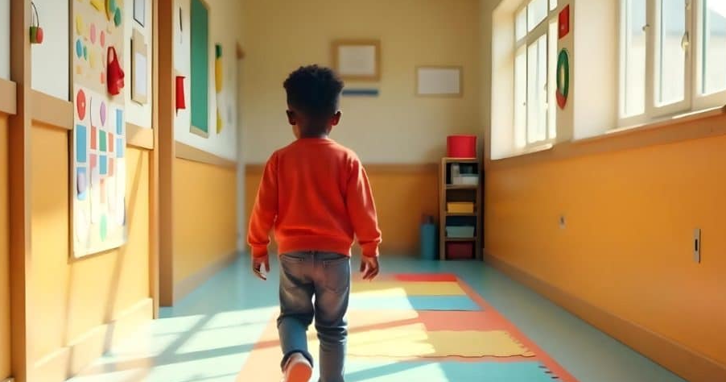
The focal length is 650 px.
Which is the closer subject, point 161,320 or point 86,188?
point 86,188

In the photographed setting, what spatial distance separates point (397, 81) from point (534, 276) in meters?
2.89

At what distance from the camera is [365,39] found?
6429 millimetres

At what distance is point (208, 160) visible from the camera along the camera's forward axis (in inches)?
182

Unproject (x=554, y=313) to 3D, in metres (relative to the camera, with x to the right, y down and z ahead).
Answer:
(1.01, 0.64, 3.44)

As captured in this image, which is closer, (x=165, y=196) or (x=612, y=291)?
(x=612, y=291)

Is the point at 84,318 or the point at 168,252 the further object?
the point at 168,252

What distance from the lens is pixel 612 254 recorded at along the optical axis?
294cm

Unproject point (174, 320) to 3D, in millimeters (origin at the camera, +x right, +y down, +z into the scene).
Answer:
(-934, 639, 3181)

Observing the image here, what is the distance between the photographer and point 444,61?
6.47 metres

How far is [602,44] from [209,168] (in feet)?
9.15

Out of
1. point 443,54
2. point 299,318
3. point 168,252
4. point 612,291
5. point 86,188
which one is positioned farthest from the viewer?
point 443,54

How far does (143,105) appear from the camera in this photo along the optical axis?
3086 millimetres

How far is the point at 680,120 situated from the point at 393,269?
127 inches

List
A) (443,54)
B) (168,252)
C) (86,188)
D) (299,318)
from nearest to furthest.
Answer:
(299,318) < (86,188) < (168,252) < (443,54)

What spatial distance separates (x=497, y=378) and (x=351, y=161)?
101cm

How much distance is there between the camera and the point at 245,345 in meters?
2.71

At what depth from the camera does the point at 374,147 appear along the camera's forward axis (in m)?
6.46

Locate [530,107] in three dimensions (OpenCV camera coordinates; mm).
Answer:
(1329, -660, 5209)

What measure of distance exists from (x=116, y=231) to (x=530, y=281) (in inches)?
106

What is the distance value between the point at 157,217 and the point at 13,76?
4.87 ft

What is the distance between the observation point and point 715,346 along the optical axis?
2129 mm

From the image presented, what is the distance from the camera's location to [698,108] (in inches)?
101
